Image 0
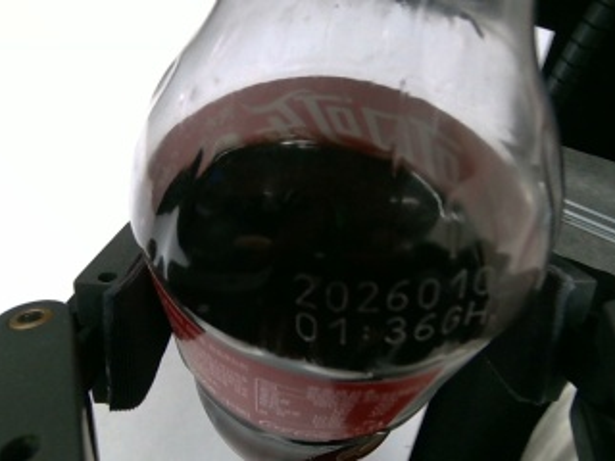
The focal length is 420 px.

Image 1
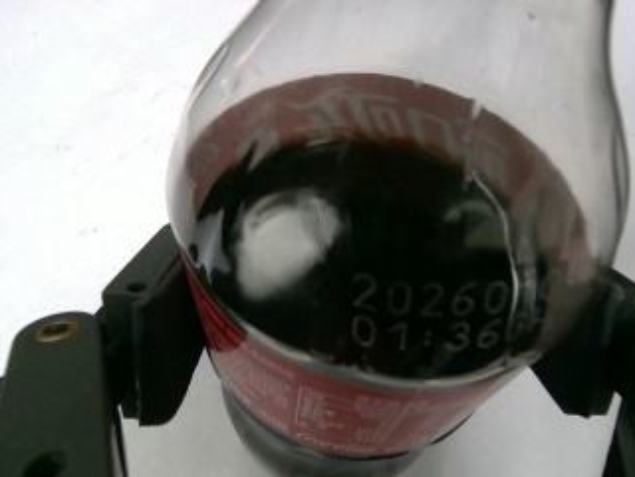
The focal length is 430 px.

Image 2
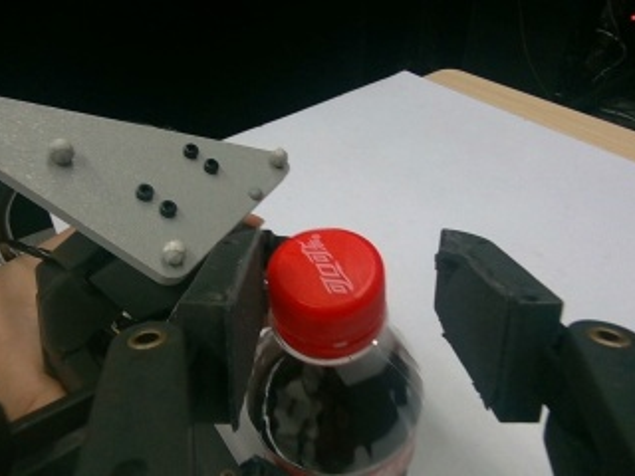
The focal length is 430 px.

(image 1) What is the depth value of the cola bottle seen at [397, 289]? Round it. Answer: 6 cm
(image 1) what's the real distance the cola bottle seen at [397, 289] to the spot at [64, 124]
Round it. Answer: 24 cm
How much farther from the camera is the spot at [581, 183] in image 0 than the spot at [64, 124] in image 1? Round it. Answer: 116 cm
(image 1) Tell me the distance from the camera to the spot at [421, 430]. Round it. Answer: 7 cm
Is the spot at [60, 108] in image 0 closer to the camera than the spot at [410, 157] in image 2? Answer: Yes
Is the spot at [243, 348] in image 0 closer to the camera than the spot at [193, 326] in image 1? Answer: Yes
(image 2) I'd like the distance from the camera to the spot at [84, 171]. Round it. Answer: 10 cm
